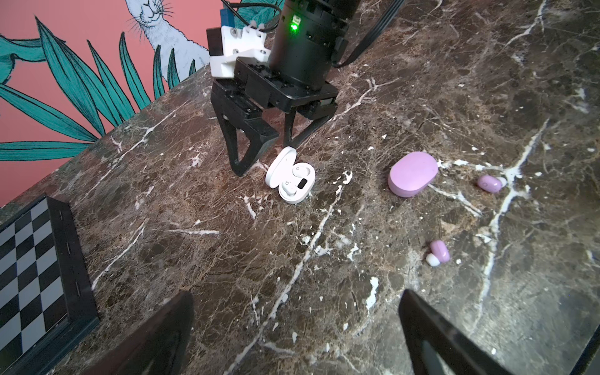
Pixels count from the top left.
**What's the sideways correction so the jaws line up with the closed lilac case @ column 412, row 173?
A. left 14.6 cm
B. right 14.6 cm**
B

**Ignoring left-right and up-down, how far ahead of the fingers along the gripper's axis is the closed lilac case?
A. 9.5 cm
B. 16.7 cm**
B

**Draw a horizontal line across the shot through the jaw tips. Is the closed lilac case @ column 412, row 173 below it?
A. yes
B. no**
B

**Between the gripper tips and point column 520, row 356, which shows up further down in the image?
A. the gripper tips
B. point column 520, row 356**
B

